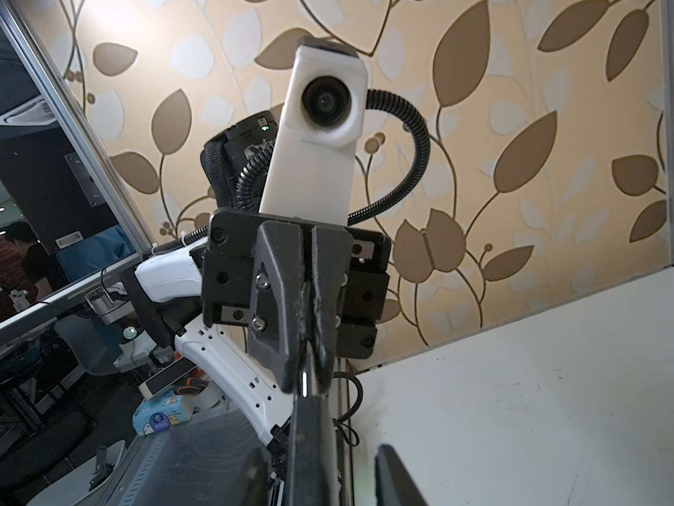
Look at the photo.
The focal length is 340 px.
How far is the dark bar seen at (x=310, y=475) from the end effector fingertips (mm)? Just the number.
17
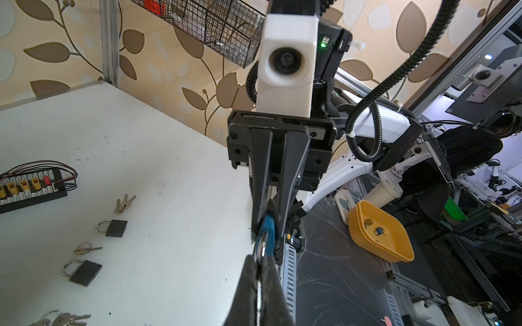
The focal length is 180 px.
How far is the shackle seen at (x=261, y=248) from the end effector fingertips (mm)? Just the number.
9
